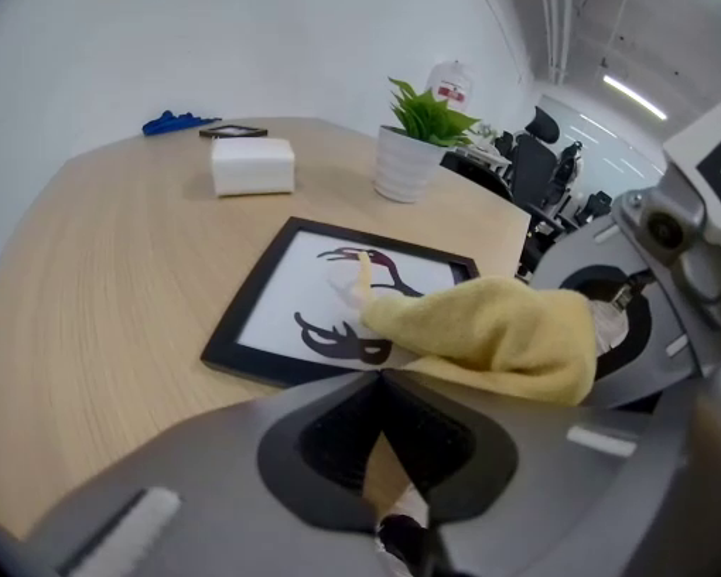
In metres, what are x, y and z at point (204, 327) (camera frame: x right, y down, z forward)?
(-0.108, 0.028, 0.130)

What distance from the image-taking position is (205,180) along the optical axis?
259 mm

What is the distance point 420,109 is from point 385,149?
0.074 m

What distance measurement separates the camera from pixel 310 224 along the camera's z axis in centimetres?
21.5

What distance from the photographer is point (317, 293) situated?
16.1 centimetres

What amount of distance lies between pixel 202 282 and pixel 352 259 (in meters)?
0.130

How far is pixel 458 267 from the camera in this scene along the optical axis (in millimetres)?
217

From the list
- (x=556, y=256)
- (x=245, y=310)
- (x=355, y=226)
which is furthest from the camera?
(x=355, y=226)

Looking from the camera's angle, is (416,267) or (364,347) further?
(416,267)

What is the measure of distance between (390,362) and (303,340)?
58mm

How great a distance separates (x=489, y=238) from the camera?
29.5cm

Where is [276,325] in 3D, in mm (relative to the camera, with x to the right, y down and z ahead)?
(-56, 25, 137)

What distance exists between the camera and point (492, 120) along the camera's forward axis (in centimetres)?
161.5

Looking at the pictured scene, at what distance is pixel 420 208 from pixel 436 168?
67 millimetres

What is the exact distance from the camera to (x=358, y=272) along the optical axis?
0.604 feet

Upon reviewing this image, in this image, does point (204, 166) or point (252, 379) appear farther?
point (204, 166)

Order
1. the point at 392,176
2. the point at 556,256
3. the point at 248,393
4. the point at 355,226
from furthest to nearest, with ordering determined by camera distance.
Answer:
the point at 392,176, the point at 355,226, the point at 248,393, the point at 556,256

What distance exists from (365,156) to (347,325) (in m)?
0.455

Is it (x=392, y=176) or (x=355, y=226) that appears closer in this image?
(x=355, y=226)

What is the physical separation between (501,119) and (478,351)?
2.897 meters

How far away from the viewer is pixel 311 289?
16.3cm

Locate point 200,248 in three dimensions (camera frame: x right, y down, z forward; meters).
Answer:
(-0.152, -0.035, 0.174)

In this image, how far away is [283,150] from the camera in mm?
230
